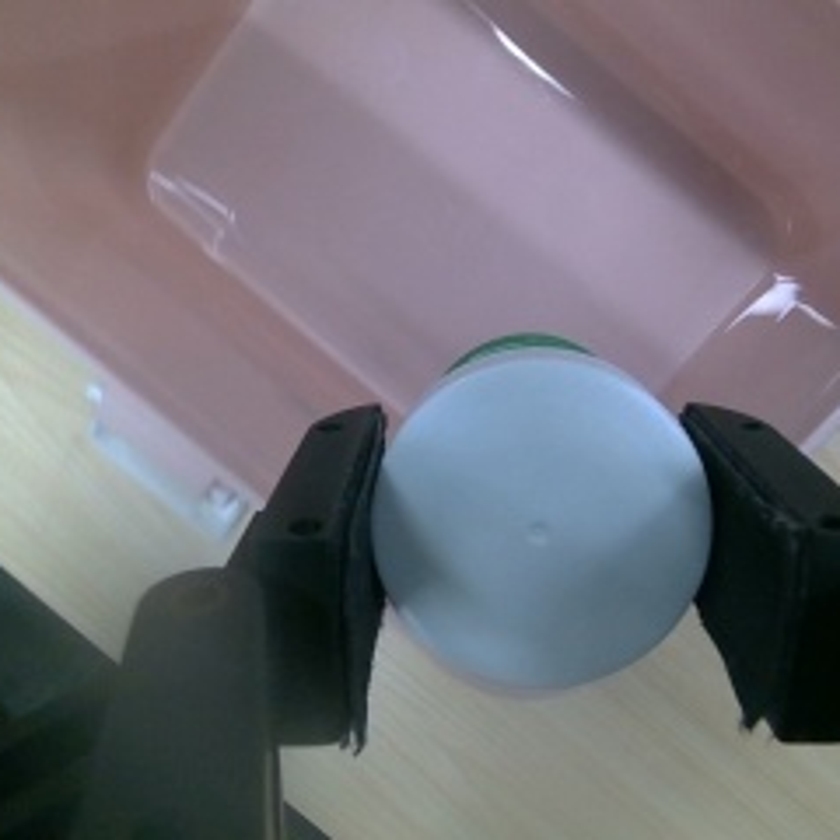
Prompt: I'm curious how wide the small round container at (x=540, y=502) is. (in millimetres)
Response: 38 millimetres.

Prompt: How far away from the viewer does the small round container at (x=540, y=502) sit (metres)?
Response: 0.087 metres.

